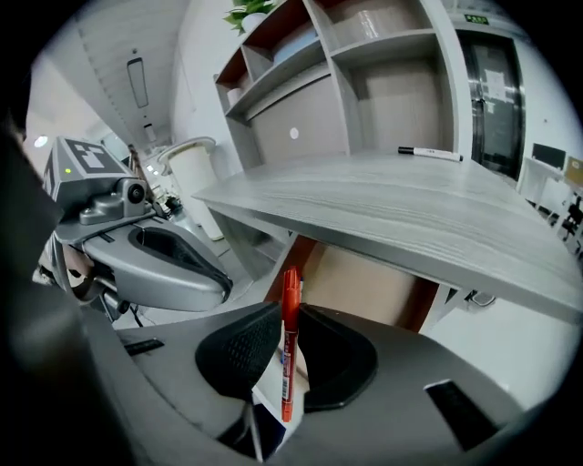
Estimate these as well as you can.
The distance from the camera to the spot at pixel (263,251) exceeds that to the spot at pixel (342,161) by 579mm.
The distance from the camera to the spot at pixel (378,164) exceeds that to the spot at pixel (404,310) by 63mm.
The distance from the camera to the spot at pixel (175,168) exceeds that to the spot at pixel (344,208) by 639mm.
The range from the camera to the spot at pixel (258,129) is 642mm.
A straight line from the spot at pixel (263,251) to the spot at pixel (342,161) would be 698mm long.
Straight-line distance, the spot at pixel (175,168) to the spot at pixel (344,208): 1140mm.
